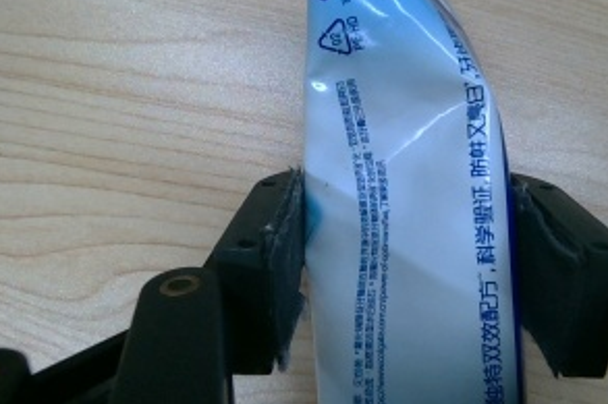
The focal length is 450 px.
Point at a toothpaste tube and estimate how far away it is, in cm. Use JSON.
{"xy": [405, 177], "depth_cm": 7.6}
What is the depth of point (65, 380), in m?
0.06
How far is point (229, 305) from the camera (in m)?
0.07
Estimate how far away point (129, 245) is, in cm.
11.7
